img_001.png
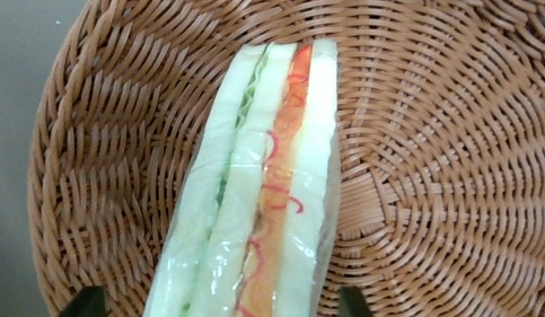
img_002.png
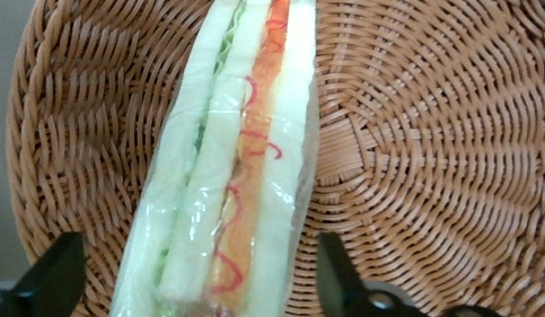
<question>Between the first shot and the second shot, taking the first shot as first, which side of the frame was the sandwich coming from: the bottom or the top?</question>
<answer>The bottom</answer>
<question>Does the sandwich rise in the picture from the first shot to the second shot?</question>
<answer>Yes</answer>
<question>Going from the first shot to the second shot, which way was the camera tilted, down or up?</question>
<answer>Down</answer>
